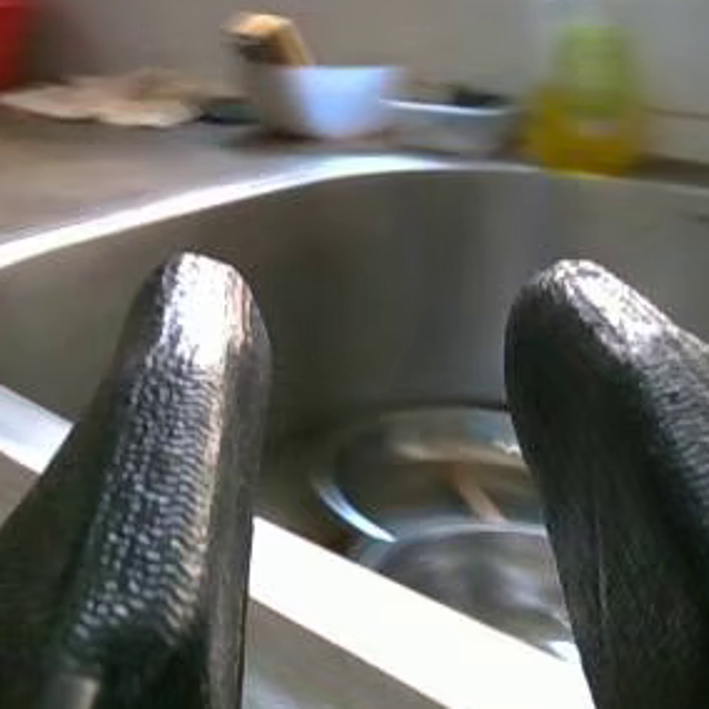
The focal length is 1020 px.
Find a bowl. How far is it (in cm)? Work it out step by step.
Position in the image: (308, 101)
Edges: (250, 100), (384, 102)
Span in the image = √((384 - 250)² + (102 - 100)²) = 134 px
Real span ≈ 10.3 cm
Depth = focal length × real span / span in the image = 1020 × 10.3 / 134 = 78.4 cm
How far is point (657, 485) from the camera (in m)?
0.067
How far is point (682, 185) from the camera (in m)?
0.631
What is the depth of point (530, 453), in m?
0.100
